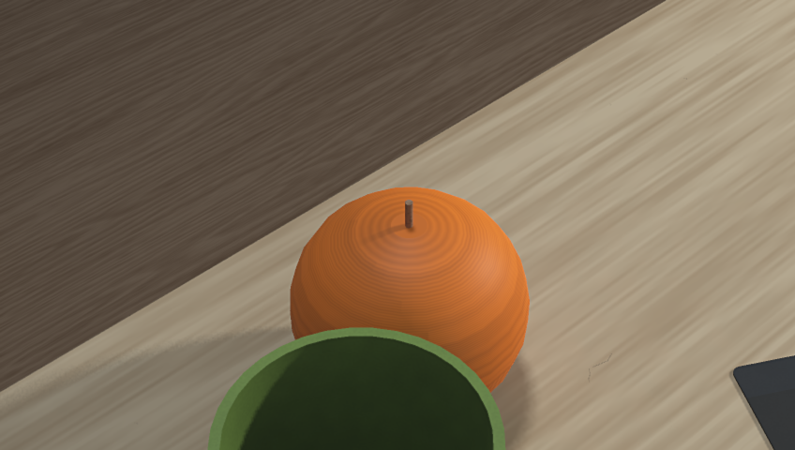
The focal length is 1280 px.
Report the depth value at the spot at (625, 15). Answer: The camera is 1.95 metres from the spot at (625, 15).
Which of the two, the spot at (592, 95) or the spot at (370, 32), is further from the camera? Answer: The spot at (370, 32), it's more distant.
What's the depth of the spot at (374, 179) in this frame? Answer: I'd say 0.54 metres.
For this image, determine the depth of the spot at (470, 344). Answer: I'd say 0.40 metres.
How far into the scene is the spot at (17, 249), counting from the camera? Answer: It's about 1.60 metres away.
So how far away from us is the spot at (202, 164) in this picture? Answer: Estimated at 1.72 metres.
